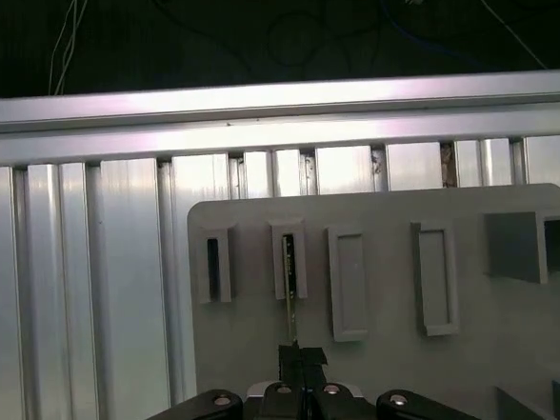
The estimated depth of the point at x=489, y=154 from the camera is 0.215 m.
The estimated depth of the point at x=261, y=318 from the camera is 0.200 m.
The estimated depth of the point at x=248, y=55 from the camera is 1.046 m.
